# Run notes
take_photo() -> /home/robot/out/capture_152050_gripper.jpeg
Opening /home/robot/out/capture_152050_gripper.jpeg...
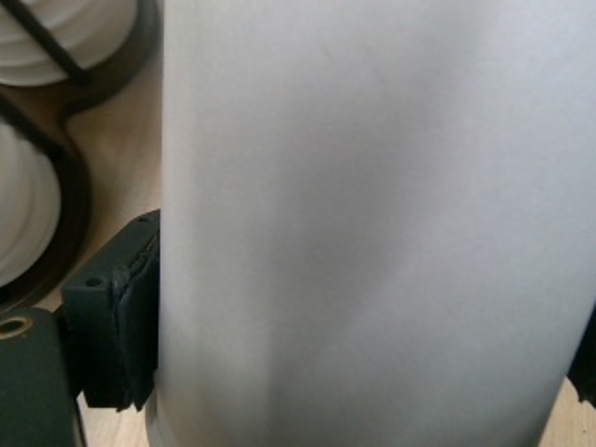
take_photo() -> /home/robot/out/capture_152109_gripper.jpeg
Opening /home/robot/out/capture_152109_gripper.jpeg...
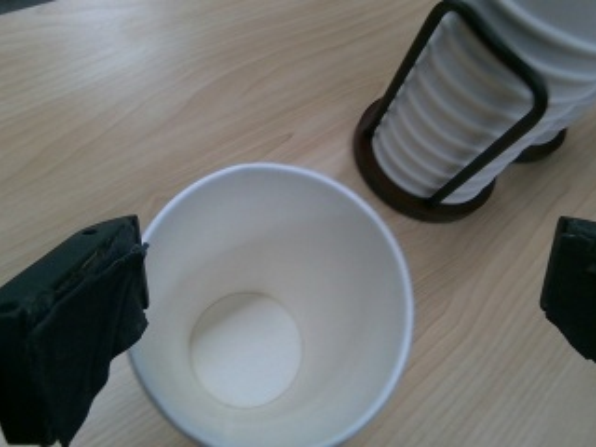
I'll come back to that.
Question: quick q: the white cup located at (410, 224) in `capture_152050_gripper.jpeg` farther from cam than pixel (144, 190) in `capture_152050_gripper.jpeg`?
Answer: No.

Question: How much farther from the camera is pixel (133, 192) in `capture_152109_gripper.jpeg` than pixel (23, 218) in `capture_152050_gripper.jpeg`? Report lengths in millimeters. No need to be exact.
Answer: 95 mm.

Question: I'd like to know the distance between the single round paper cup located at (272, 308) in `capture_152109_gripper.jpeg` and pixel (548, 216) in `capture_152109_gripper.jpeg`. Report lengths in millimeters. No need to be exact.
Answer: 221 mm.

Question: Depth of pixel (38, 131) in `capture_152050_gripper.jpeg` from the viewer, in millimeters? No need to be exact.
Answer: 164 mm.

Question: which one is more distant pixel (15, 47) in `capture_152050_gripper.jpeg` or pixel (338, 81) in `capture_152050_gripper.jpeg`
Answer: Pixel (15, 47) in `capture_152050_gripper.jpeg`.

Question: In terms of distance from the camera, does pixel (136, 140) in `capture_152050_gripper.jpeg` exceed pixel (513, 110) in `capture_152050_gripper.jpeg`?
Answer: Yes.

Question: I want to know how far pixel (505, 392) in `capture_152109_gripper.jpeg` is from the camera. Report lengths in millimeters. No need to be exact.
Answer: 233 mm.

